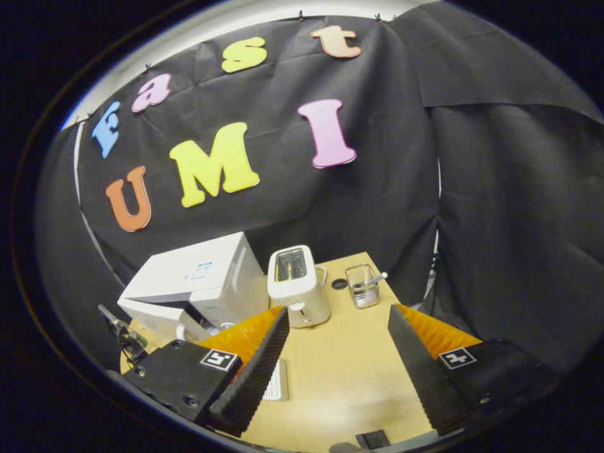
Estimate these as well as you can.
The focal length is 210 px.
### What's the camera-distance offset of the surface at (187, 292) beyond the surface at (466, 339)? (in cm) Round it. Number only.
30

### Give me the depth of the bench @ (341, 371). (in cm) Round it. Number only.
34

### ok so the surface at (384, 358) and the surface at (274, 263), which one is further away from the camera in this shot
surface at (274, 263)

